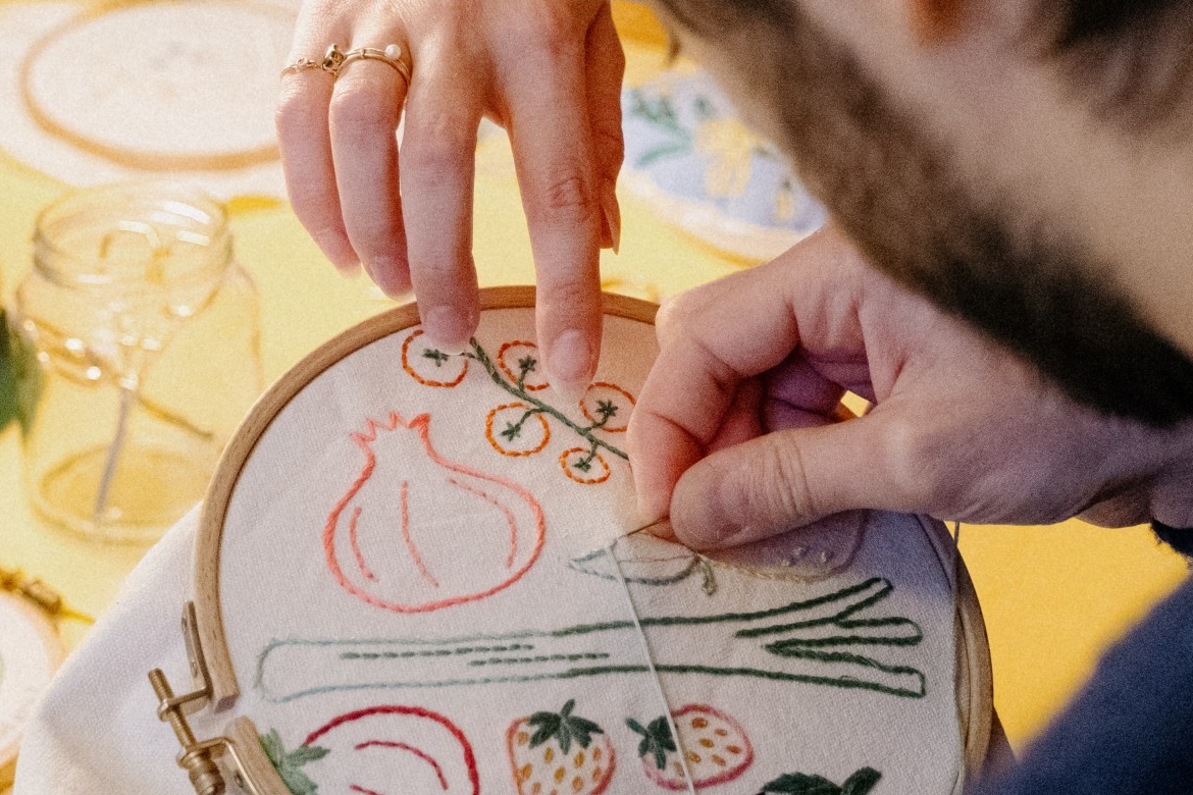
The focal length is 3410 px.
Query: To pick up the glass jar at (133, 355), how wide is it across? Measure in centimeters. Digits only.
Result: 7.6
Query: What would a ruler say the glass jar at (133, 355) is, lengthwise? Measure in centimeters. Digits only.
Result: 11.0
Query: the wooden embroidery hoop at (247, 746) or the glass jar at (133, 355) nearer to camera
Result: wooden embroidery hoop
